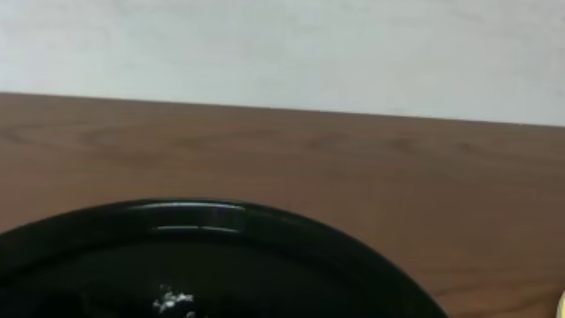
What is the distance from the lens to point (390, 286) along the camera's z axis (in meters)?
0.33

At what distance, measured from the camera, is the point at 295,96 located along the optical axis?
618mm

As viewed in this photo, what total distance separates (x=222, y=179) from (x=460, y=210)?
0.718 feet

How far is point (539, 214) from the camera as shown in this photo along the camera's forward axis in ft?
1.45

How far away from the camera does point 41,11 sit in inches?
22.94

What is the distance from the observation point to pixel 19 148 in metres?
0.51

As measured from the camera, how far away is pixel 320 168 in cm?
49.9

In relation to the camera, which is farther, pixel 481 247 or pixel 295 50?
pixel 295 50

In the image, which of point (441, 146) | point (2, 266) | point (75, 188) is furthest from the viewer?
point (441, 146)

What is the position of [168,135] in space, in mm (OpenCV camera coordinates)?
(-120, -24, 546)

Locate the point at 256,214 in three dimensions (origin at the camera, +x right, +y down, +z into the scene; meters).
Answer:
(-0.019, 0.043, 0.385)

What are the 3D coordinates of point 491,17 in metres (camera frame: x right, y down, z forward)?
(0.239, -0.161, 0.565)

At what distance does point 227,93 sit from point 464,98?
0.958 ft

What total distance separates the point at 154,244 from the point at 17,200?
0.14 meters

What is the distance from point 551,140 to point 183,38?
451 mm

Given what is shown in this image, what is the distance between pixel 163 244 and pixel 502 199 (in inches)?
12.14

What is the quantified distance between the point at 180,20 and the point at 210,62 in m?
0.06

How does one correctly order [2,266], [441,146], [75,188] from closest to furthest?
[2,266]
[75,188]
[441,146]

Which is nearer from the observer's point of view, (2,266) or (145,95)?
(2,266)

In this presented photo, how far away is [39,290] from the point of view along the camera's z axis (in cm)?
33.3

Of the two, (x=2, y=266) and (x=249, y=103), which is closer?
(x=2, y=266)

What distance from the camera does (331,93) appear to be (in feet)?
2.02

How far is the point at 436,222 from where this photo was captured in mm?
424
